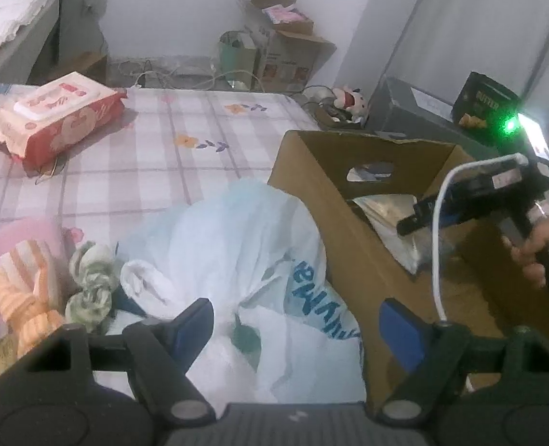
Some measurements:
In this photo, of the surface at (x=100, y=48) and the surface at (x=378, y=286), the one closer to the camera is the surface at (x=378, y=286).
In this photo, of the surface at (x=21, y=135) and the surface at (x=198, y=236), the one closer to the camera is the surface at (x=198, y=236).
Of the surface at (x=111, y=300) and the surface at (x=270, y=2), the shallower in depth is the surface at (x=111, y=300).
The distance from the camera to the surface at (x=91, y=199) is 37.0cm.
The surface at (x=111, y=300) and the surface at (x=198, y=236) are 7.9cm apart.
